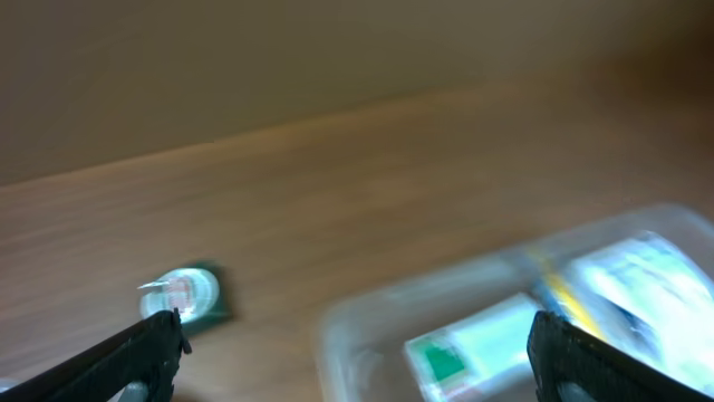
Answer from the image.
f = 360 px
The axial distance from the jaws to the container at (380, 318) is 19.1cm.
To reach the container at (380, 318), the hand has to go right.
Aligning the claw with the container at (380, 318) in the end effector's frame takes 2.3cm to the right and 18.0cm down.
